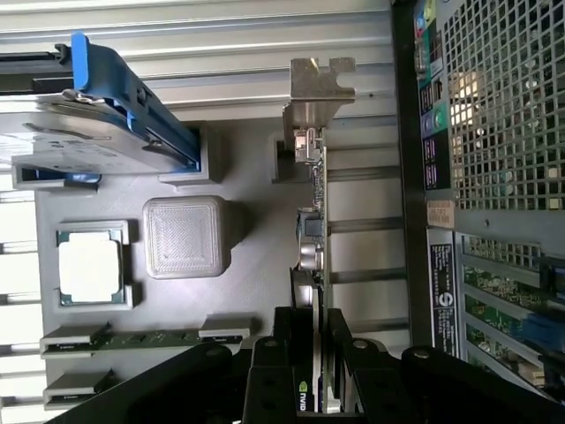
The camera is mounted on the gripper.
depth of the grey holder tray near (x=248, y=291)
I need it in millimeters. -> 262
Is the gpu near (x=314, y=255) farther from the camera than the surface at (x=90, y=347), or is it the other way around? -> surface at (x=90, y=347)
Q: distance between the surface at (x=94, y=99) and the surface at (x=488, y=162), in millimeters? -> 177
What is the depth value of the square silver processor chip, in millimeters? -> 243
